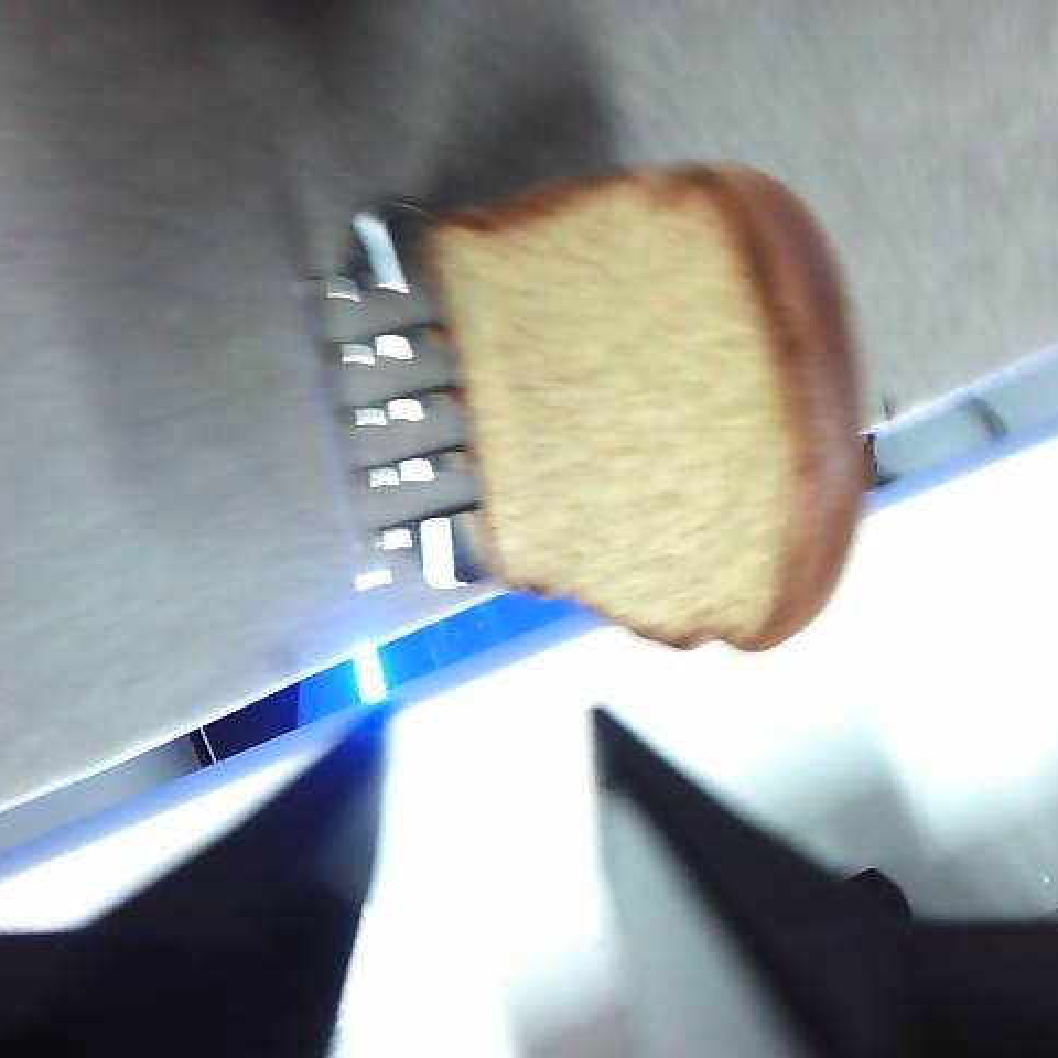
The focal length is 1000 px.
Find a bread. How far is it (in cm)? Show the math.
Location: (646, 320)
Endpoints: (611, 174), (708, 638)
Size in the image = √((708 - 611)² + (638 - 174)²) = 474 px
Real size ≈ 10.0 cm
Distance from the camera = focal length × real size / size in the image = 1000 × 10.0 / 474 = 21.1 cm
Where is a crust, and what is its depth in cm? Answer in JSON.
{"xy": [785, 247], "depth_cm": 17.6}
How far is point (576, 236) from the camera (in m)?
0.222
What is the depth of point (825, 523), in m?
0.183
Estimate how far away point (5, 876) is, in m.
0.294
